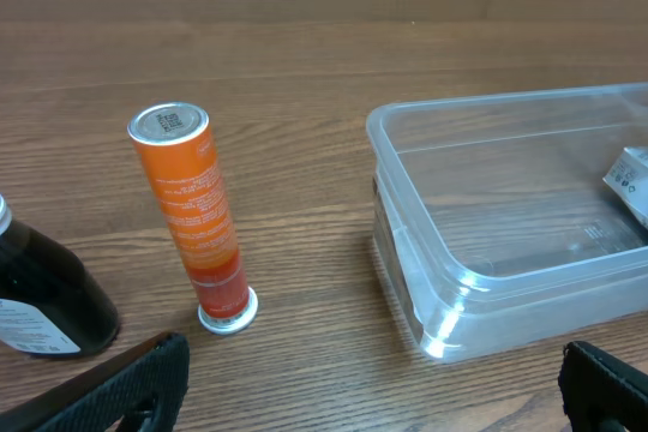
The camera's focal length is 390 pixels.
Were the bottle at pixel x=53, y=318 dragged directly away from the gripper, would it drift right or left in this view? left
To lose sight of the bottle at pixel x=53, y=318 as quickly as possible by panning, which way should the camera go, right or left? right
